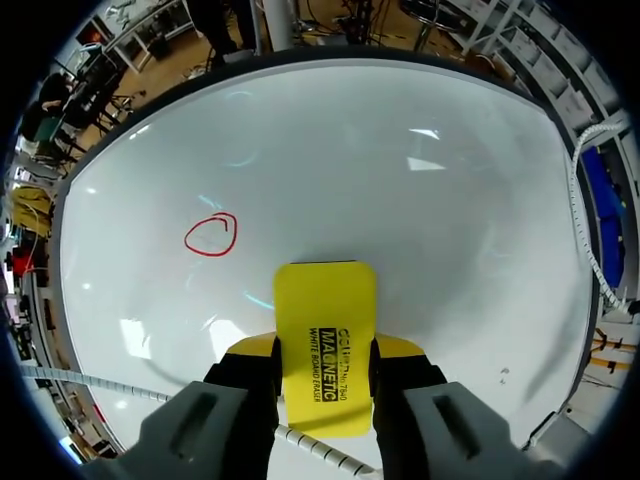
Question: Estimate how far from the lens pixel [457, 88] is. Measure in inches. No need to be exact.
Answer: 6

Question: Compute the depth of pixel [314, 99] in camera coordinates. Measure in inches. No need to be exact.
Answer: 5

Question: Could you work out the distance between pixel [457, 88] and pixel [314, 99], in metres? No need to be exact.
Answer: 0.15

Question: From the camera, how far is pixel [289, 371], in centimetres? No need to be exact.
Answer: 9

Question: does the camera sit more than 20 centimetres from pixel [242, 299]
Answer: No

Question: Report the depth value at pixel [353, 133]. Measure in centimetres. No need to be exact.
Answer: 13

